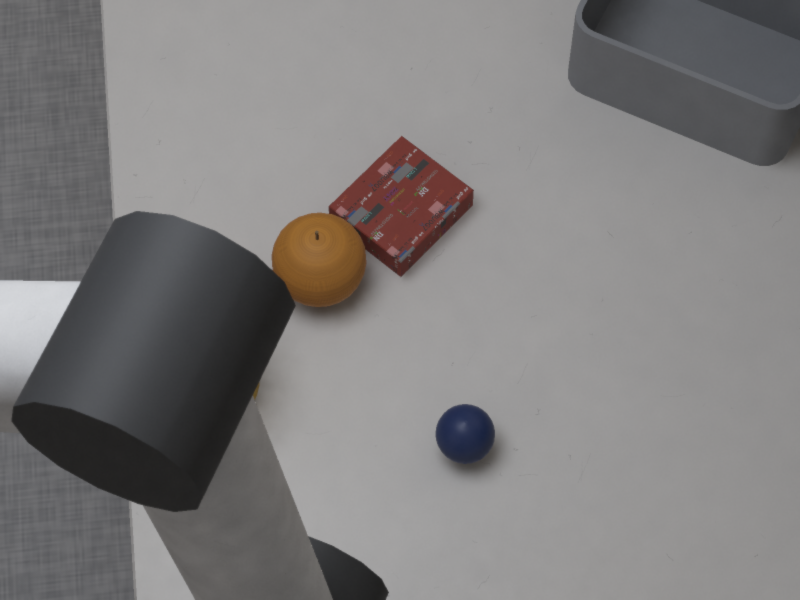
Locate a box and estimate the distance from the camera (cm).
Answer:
(403, 205), 153.0 cm

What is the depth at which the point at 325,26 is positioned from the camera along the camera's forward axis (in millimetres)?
1634

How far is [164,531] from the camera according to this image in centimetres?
100.0

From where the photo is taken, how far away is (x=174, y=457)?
0.85m

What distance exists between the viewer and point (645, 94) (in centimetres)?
156.3

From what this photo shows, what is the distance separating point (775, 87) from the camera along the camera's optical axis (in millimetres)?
1604

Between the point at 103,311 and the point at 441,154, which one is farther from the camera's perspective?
the point at 441,154

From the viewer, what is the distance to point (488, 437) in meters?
1.44

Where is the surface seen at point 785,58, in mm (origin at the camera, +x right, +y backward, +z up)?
(308, -1616, 193)

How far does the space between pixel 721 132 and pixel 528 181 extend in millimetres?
153

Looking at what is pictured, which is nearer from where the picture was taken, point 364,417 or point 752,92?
point 364,417

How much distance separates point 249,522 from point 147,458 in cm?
14.2

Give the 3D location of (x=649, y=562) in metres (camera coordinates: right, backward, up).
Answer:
(0.176, -1.427, -0.185)

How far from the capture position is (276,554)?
3.400 feet

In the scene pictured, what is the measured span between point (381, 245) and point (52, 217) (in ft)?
3.26

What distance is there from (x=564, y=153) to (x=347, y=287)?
0.22 meters

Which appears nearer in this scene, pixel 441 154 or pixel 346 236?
pixel 346 236

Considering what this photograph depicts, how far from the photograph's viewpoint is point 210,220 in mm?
1553
